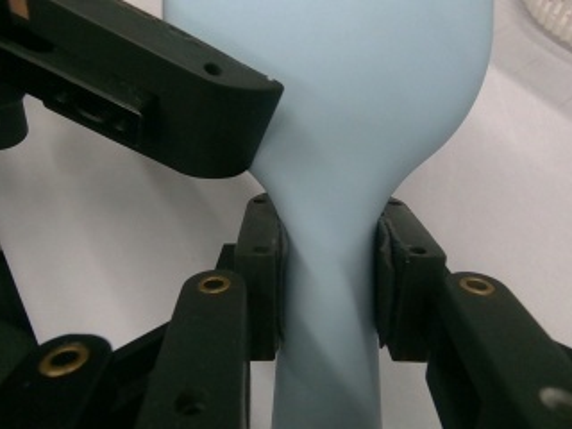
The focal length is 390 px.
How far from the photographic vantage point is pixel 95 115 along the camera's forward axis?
65 mm

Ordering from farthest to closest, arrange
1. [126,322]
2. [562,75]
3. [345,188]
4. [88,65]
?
1. [562,75]
2. [126,322]
3. [345,188]
4. [88,65]

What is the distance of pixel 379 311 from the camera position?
0.286 feet

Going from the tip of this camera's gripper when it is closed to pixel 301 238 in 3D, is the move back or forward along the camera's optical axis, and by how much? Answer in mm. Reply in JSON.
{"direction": "back", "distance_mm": 24}

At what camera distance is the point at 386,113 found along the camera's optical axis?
8.3cm

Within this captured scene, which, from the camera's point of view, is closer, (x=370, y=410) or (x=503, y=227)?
(x=370, y=410)

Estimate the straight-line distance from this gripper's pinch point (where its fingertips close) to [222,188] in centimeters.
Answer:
8.9

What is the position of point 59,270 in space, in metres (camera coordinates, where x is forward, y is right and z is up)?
(0.172, -0.100, -0.025)

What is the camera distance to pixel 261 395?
14.3 centimetres

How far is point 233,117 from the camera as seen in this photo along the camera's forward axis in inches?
2.50

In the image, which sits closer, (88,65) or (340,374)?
(88,65)

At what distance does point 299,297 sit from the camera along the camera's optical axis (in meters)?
0.09

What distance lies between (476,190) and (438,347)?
0.13 metres

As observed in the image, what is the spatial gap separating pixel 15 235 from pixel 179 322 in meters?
0.16

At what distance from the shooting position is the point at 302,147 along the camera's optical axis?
0.275ft

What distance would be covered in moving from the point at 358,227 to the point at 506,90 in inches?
6.97

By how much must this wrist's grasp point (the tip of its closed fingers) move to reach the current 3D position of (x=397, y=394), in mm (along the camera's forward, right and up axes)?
(29, 30, -59)

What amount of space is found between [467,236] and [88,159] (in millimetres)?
189

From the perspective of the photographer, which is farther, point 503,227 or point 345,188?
point 503,227

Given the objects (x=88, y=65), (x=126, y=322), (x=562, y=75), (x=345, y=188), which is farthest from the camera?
(x=562, y=75)

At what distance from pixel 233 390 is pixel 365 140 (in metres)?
0.06

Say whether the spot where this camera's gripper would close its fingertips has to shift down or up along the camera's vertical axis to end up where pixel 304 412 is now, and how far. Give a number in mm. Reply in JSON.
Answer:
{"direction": "down", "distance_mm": 39}

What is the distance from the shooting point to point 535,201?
0.581ft

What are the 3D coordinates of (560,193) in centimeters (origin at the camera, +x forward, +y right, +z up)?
(17.8, 12.8, 1.0)

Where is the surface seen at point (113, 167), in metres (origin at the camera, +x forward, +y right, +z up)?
(0.199, -0.088, 0.024)

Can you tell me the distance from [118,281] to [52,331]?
0.103 feet

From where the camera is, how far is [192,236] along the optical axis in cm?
17.7
